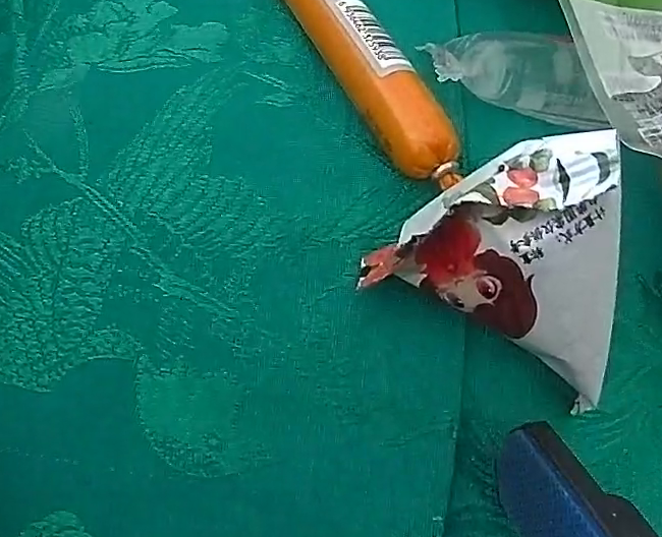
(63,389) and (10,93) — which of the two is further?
(10,93)

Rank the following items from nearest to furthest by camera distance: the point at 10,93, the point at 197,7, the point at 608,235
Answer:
the point at 608,235 < the point at 10,93 < the point at 197,7

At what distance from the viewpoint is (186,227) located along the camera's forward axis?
0.131m

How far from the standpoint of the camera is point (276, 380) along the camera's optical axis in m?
0.119

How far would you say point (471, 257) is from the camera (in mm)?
112

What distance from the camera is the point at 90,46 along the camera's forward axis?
0.494ft

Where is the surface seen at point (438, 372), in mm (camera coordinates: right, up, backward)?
(22, -21, -124)

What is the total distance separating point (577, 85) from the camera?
6.03 inches

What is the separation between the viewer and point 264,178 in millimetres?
139

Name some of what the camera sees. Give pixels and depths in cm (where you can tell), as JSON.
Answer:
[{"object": "white triangular packet", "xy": [535, 260], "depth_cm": 10.5}, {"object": "green cloth", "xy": [180, 260], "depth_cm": 12.7}, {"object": "clear packet", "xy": [525, 77]}, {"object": "orange sausage stick", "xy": [356, 47], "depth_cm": 14.3}]

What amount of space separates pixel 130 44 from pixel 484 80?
0.092m

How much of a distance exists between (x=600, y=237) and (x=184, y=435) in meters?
0.082

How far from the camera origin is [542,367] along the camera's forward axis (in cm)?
12.8

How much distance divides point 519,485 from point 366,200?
0.069 metres

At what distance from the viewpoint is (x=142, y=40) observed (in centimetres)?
15.4

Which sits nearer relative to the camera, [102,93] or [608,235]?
[608,235]

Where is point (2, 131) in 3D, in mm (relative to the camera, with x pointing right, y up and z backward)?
(-79, 34, -135)

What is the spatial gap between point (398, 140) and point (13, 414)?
99 mm
